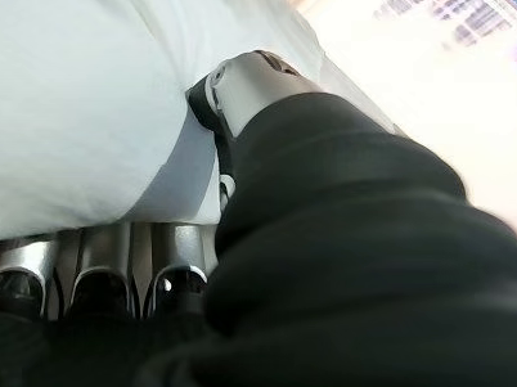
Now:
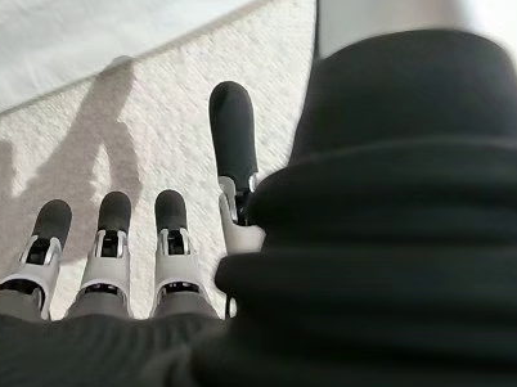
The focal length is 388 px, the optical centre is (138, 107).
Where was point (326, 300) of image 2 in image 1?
on the gripper
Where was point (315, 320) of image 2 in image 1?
on the gripper
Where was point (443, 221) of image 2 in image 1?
on the gripper
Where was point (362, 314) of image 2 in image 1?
on the gripper
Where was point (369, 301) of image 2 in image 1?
on the gripper
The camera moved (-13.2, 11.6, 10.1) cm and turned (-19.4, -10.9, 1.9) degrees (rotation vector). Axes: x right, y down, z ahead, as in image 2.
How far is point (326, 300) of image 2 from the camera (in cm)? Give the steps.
Same point in image 1: it moves with the camera, so can't triangulate
Estimated depth ≈ 4.4 cm
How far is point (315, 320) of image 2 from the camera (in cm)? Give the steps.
Same point in image 1: it moves with the camera, so can't triangulate
Estimated depth ≈ 4.5 cm
